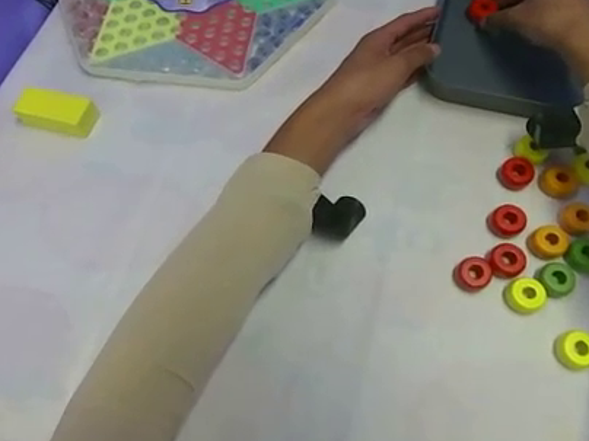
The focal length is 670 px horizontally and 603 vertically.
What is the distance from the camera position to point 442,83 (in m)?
0.58

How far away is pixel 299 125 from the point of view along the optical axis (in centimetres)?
49.7

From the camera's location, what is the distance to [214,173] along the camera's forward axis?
58.6 cm

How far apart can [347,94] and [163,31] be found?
0.22 metres

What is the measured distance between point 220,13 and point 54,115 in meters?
0.18

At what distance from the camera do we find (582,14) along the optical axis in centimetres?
47.6

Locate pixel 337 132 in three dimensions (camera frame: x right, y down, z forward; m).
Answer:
(0.034, -0.076, 0.518)

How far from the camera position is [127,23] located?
2.019 ft

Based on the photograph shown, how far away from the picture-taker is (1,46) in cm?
60.9

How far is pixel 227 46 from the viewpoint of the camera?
1.989 ft

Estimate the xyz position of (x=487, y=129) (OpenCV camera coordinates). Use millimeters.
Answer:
(171, -89, 577)

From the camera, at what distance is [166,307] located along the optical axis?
16.79 inches

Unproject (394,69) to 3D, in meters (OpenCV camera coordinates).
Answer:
(0.080, -0.135, 0.524)

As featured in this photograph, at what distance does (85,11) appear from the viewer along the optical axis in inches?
24.65
